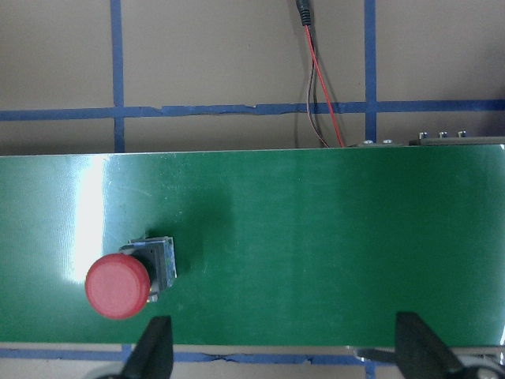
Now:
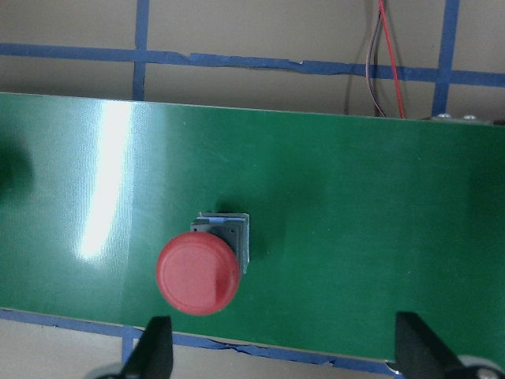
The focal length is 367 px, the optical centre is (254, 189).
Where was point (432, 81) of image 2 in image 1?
[362, 112]
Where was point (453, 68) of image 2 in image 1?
[378, 100]
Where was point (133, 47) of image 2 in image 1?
[112, 105]
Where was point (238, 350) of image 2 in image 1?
[227, 359]
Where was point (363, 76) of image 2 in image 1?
[306, 113]
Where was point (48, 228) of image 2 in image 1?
[52, 266]
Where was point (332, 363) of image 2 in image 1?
[310, 361]
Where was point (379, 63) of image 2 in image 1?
[319, 101]
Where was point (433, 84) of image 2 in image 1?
[363, 114]
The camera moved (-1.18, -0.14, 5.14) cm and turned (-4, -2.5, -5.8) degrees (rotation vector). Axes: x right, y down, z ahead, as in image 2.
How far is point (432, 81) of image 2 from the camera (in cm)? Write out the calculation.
In image 1: (362, 112)
Lens distortion: small
Corrected for the turn = (362, 112) rotated by (4, 2.5, 5.8) degrees = (390, 96)
Shift in x = 390 - 432 = -42 px
Pixels from centre = 390 - 254 = 136 px
Depth = (focal length * move right - pixels from centre * move ahead) / shift = (367 * (-1.18) - 136 * 5.14) / (-42) = (-433.06 - 699.04) / (-42) = -1132.1 / (-42) = 27.0 cm
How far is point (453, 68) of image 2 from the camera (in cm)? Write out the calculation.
In image 1: (378, 100)
Lens distortion: small
Corrected for the turn = (378, 100) rotated by (4, 2.5, 5.8) degrees = (409, 85)
Shift in x = 409 - 453 = -44 px
Pixels from centre = 409 - 254 = 155 px
Depth = (focal length * move right - pixels from centre * move ahead) / shift = (367 * (-1.18) - 155 * 5.14) / (-44) = (-433.06 - 796.7) / (-44) = -1229.76 / (-44) = 27.9 cm
